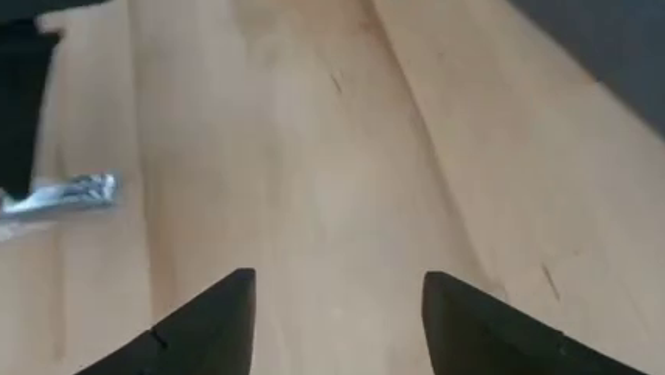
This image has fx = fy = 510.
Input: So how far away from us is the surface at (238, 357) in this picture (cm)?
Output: 8.5cm
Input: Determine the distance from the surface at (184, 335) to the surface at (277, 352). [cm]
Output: 13.5cm
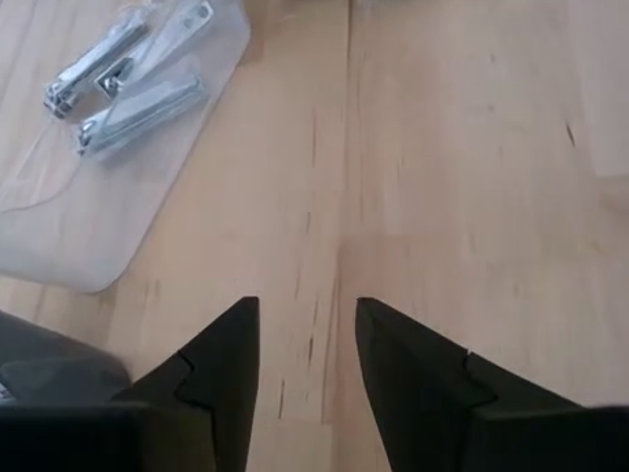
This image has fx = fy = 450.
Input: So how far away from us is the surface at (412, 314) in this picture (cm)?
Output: 16.7cm
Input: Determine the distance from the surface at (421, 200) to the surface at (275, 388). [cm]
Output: 9.4cm
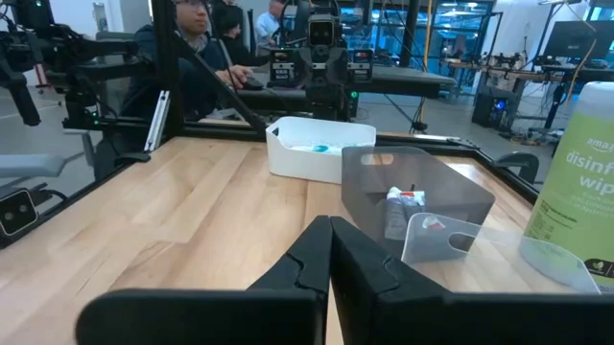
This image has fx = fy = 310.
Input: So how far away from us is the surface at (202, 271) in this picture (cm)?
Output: 33.4cm
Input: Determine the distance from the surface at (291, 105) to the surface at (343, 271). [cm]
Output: 98.6cm
